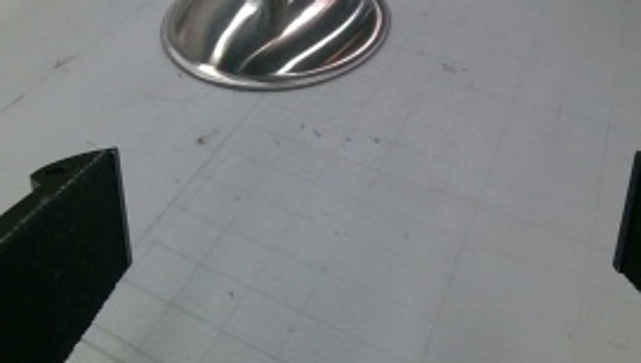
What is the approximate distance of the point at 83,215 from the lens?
0.080 meters

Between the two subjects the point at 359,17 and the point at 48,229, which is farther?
the point at 359,17

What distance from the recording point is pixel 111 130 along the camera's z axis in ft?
0.876

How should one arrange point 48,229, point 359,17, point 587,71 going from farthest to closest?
point 359,17
point 587,71
point 48,229

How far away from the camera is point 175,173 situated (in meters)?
0.247

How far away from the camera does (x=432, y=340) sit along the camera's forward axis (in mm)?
191

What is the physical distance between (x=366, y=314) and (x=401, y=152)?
0.087 m

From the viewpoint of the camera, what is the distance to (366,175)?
9.57 inches

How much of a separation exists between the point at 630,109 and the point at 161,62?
0.265 meters

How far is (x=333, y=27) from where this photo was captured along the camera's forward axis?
1.028 feet

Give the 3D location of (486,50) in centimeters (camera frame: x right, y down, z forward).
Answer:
(10.0, -7.9, 30.3)

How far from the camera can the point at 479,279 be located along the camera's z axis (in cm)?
20.7

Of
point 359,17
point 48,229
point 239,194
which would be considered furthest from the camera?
point 359,17

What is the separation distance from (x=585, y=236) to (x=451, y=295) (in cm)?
6.7

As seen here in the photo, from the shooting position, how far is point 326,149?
25.4cm

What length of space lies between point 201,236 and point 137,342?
0.049 meters

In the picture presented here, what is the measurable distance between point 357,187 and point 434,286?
58 mm

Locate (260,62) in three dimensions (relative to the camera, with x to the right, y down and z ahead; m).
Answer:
(-0.035, -0.069, 0.293)

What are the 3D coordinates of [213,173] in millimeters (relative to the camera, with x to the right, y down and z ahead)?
(-51, -4, 246)

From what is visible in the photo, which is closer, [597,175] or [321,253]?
[321,253]

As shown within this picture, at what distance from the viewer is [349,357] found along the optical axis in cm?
18.8

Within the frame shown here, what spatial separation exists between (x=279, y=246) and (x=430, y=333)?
0.069 m

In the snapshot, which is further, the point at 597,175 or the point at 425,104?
the point at 425,104
